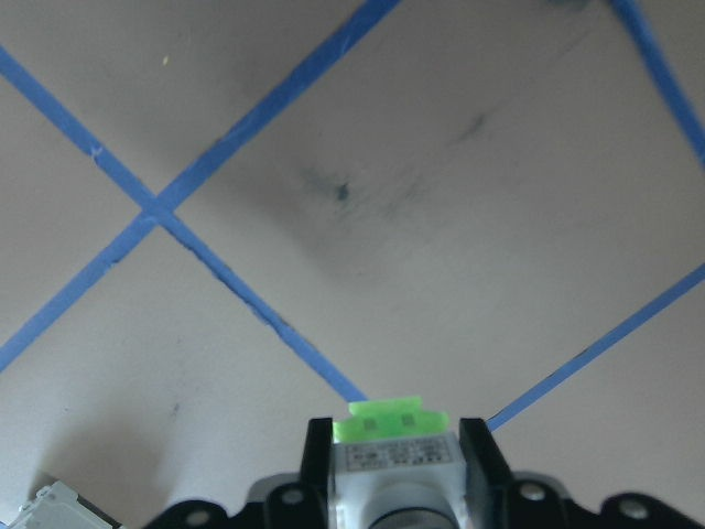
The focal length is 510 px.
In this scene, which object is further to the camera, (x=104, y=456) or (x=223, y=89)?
(x=104, y=456)

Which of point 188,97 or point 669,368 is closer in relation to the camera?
point 188,97

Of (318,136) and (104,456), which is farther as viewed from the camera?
(104,456)

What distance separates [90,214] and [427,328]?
197mm

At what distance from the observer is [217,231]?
0.276 metres

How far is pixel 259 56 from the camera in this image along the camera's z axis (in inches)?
9.69

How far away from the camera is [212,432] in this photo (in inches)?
12.63

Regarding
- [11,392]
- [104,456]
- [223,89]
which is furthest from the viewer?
[104,456]

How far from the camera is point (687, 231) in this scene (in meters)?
0.296

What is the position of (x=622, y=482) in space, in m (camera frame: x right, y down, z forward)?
(0.187, 0.156, 0.359)

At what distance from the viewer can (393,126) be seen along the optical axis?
0.861ft

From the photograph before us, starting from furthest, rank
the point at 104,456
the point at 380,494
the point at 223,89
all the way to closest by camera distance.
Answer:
the point at 104,456, the point at 223,89, the point at 380,494

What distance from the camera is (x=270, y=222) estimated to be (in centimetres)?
27.6

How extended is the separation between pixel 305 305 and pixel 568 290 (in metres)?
0.156

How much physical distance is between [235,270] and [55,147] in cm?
10.8

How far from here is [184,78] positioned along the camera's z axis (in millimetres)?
247

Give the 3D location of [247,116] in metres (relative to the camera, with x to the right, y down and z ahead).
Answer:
(-0.056, -0.073, 0.256)

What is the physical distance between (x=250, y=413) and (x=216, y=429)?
0.025 m

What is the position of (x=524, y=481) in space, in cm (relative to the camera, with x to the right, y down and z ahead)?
(3.8, 5.0, 11.6)

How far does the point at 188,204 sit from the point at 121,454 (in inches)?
6.78

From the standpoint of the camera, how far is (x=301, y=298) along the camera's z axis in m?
0.293

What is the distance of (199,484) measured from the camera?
1.096ft

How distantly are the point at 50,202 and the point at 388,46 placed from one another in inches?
7.49
